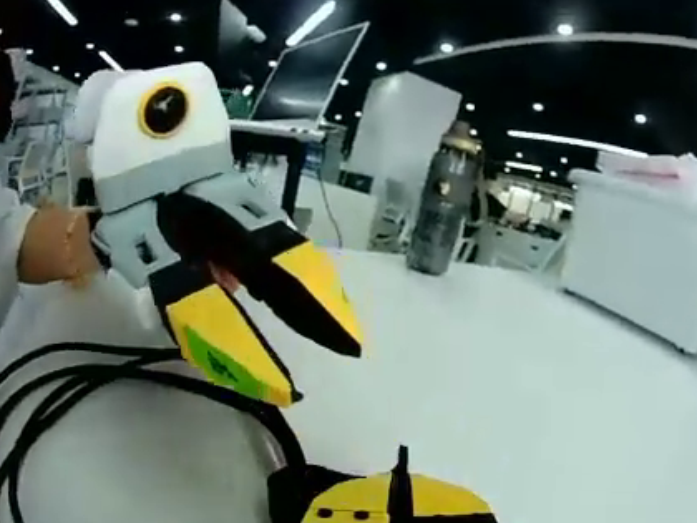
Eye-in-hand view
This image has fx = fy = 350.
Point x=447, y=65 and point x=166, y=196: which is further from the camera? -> point x=447, y=65
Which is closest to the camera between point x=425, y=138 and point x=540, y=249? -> point x=540, y=249
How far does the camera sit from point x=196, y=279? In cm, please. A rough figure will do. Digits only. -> 11
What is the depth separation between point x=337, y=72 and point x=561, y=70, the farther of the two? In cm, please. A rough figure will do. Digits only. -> 252
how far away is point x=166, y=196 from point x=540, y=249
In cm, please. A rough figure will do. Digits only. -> 277
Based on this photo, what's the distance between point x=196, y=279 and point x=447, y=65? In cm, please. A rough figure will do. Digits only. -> 512
